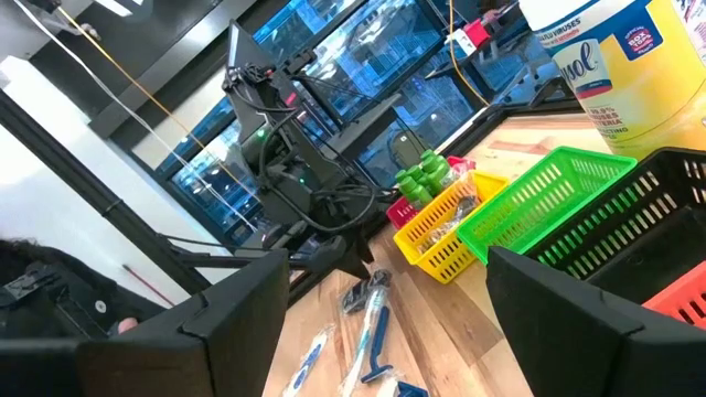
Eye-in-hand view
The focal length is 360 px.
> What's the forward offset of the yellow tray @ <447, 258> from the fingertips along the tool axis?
Approx. 28.2 cm.
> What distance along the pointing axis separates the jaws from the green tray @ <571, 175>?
28.4 cm ahead.
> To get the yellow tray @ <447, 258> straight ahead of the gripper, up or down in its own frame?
Shift down.
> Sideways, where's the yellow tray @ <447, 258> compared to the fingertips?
Close to 9.3 cm right.
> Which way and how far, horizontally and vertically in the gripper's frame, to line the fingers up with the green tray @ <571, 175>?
You'd move 22.4 cm right and 5.9 cm down.
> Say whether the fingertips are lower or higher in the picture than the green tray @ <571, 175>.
The fingertips are lower in the picture.
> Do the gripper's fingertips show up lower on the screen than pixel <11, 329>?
No.
